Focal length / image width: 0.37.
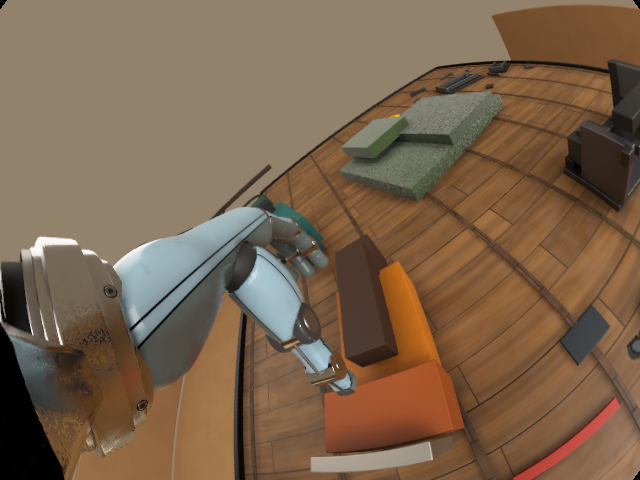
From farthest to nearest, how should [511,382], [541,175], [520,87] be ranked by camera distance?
[520,87] > [541,175] > [511,382]

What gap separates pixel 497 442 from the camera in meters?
0.175

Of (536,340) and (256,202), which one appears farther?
(256,202)

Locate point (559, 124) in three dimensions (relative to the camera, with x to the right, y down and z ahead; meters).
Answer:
(0.740, -0.357, 0.399)

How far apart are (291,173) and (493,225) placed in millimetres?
1506

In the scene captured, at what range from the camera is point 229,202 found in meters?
1.742

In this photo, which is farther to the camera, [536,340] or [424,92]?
[424,92]

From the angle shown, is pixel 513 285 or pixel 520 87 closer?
pixel 513 285

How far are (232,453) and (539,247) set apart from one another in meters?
1.969

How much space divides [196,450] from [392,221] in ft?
7.572

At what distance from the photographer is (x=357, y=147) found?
0.847m

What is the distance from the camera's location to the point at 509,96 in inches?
25.42

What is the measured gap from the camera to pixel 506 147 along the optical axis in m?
0.517

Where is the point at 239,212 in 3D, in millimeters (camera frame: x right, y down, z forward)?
(-45, -15, 126)

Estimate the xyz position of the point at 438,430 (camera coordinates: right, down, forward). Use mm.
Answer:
(123, 197, 168)

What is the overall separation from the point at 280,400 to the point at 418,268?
1.442 ft

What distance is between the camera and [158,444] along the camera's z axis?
129.1 centimetres

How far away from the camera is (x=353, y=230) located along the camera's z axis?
2.435 feet

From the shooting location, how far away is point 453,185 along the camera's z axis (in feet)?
1.898

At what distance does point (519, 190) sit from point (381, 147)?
0.511 meters

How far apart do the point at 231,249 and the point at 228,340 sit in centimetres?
240.1

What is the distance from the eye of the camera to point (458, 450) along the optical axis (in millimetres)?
203

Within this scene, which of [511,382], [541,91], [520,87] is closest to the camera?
[511,382]
